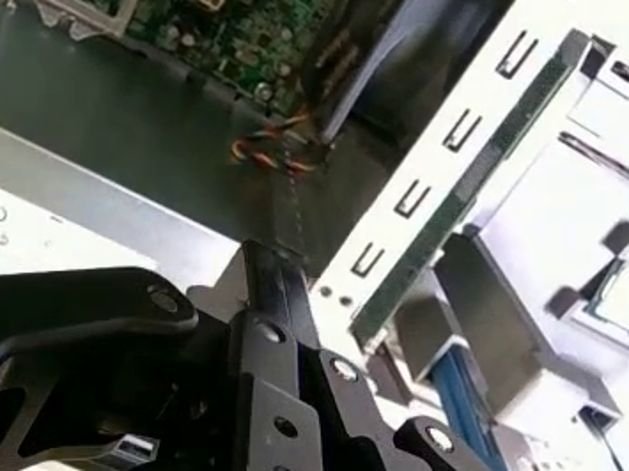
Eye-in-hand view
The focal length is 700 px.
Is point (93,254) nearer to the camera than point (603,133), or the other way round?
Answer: point (93,254)
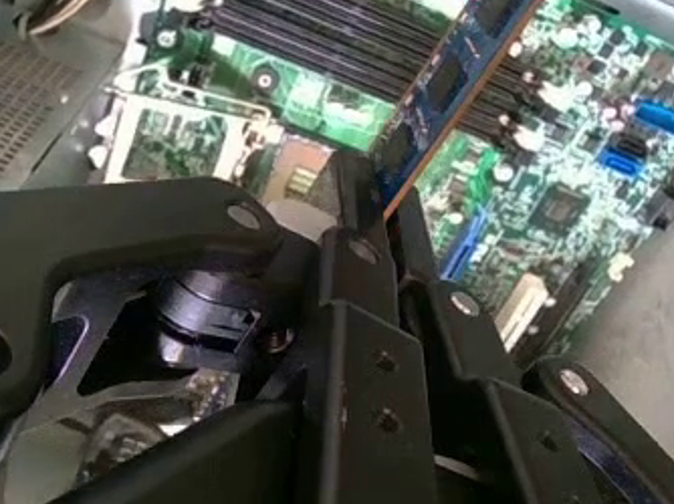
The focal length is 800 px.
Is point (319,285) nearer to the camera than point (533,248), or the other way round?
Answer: point (319,285)
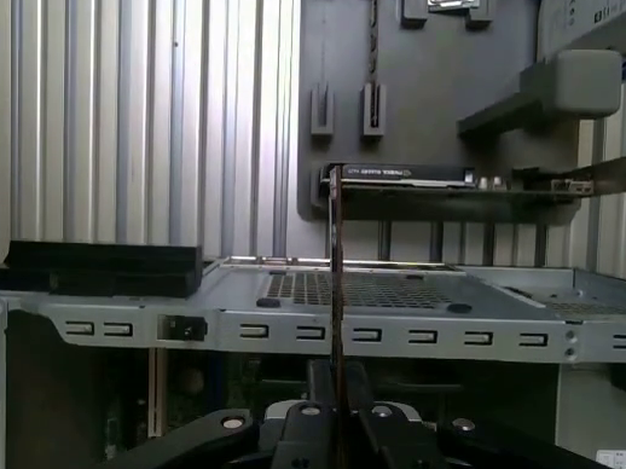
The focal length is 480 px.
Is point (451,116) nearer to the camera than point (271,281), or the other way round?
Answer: point (271,281)
